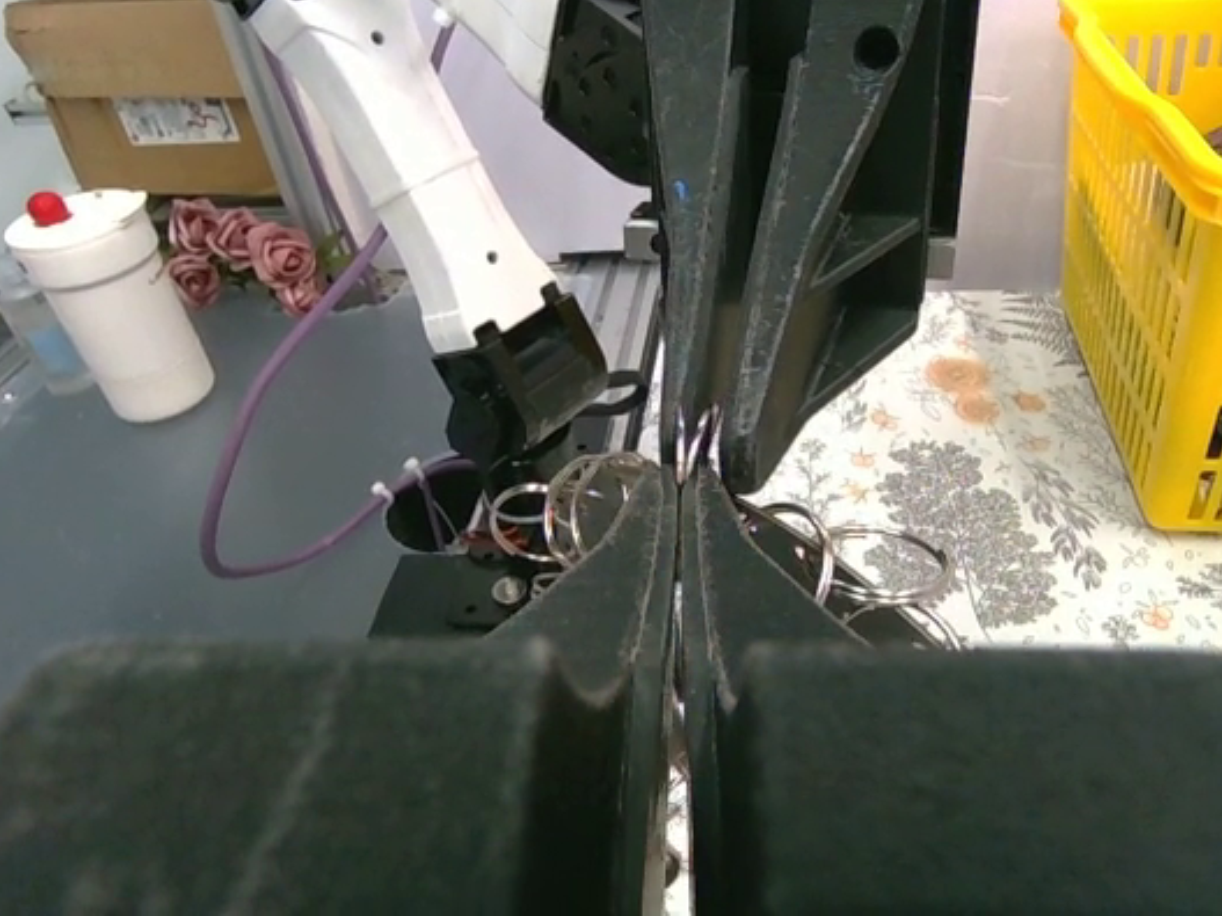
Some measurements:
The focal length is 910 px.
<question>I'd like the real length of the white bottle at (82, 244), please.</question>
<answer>Approximately 17.2 centimetres.</answer>
